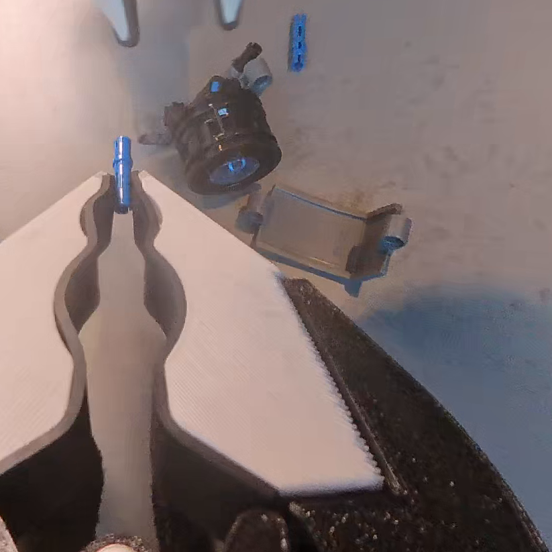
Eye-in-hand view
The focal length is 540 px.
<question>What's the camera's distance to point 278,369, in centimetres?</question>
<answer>8.4</answer>
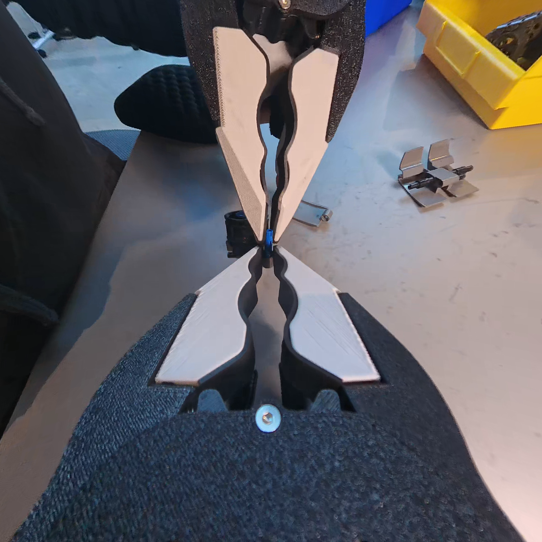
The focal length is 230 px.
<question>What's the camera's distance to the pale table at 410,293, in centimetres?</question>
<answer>17.1</answer>
